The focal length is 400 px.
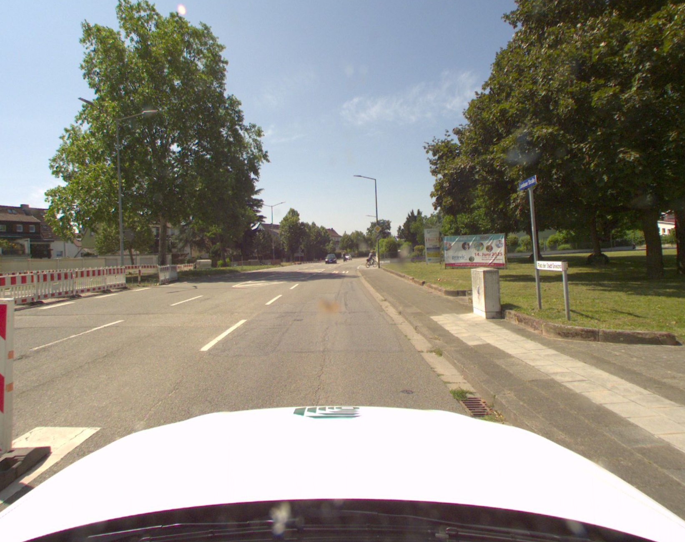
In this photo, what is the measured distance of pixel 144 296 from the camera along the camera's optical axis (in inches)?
610

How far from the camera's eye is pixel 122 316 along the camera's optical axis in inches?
405

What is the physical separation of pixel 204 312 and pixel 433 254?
25.2 metres

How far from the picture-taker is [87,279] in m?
16.1

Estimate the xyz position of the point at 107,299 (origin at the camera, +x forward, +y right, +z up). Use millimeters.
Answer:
(14555, -8728, -1034)

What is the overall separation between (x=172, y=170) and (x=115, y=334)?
3117 centimetres

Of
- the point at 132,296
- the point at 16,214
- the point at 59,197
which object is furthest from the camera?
the point at 16,214

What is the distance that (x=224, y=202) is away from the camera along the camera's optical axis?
28837 millimetres

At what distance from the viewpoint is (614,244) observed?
184ft

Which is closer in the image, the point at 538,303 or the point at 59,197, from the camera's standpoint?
the point at 538,303

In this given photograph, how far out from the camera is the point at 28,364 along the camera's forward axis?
229 inches

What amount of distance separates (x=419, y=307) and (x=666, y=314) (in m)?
4.86

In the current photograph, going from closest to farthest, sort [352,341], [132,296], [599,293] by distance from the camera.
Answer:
[352,341] → [599,293] → [132,296]

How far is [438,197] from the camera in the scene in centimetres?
1790

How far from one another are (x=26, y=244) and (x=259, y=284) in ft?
179

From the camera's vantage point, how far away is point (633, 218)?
61.6ft

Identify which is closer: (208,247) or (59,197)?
(59,197)

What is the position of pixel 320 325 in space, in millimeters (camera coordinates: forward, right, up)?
(8693, -510, -1148)

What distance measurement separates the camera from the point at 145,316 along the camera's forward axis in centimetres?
1025

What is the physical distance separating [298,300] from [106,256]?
48.6m

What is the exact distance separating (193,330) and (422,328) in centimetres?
462

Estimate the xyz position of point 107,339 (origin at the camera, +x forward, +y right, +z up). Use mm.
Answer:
(7328, -4375, -1260)

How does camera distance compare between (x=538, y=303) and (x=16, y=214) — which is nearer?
(x=538, y=303)
